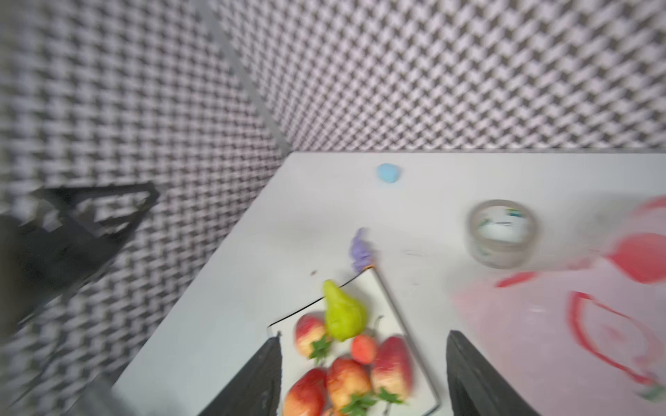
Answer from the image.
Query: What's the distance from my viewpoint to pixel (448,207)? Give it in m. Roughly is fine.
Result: Pixel (448,207) lies at roughly 0.47 metres from the camera.
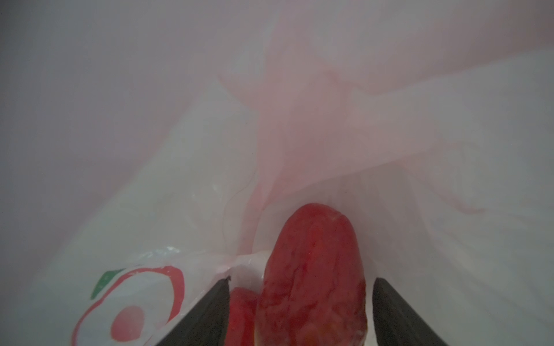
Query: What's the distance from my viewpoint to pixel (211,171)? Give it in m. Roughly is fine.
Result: Pixel (211,171) lies at roughly 0.14 metres from the camera.
